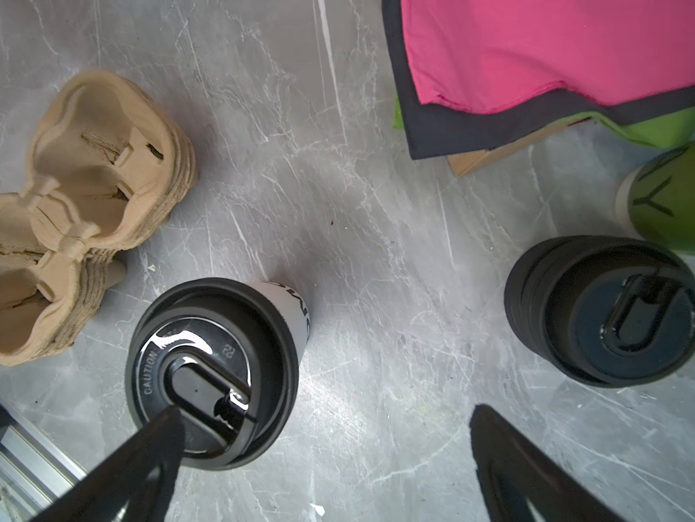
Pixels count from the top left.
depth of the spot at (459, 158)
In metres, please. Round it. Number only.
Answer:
0.21
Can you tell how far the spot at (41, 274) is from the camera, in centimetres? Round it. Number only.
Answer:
24
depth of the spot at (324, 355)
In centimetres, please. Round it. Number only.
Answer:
25
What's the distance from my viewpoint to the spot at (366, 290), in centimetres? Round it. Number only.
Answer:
25
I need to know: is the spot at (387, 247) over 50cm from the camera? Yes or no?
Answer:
No.
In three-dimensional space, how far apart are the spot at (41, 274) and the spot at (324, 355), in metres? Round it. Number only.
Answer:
0.26
